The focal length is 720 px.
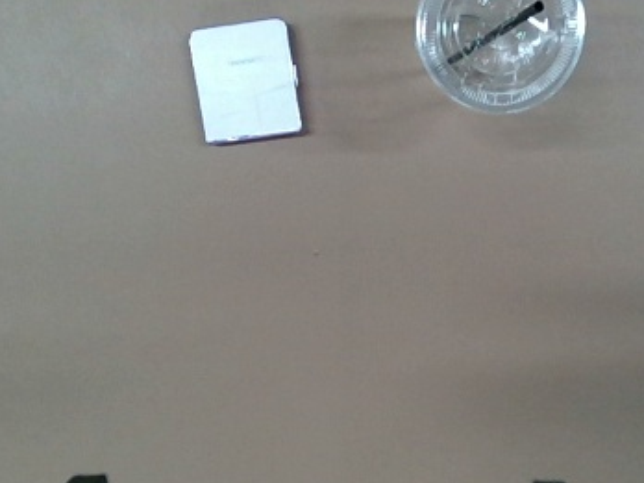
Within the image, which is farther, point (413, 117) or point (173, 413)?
point (173, 413)

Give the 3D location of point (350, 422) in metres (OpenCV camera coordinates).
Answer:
(0.025, 0.152, 0.600)

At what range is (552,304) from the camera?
1.882ft

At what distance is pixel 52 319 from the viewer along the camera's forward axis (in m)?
0.601

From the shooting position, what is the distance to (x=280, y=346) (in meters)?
0.594

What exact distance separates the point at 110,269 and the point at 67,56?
0.170 metres

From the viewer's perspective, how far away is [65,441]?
618mm

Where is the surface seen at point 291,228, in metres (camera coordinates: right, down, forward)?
(-0.024, -0.010, 0.578)

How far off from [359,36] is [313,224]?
5.97 inches

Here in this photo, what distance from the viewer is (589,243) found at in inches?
22.21

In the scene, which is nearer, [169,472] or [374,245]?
[374,245]

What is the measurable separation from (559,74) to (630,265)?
22.5 cm

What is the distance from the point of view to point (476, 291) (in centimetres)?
57.6

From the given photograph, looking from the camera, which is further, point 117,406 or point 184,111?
point 117,406

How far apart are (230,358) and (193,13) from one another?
275 mm

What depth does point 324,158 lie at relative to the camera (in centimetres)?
56.8

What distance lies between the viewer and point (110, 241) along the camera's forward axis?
1.930 ft

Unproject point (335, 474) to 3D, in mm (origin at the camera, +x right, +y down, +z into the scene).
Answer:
(12, 198, 608)

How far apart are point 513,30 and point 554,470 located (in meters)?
0.379

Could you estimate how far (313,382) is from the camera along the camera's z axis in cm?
59.7
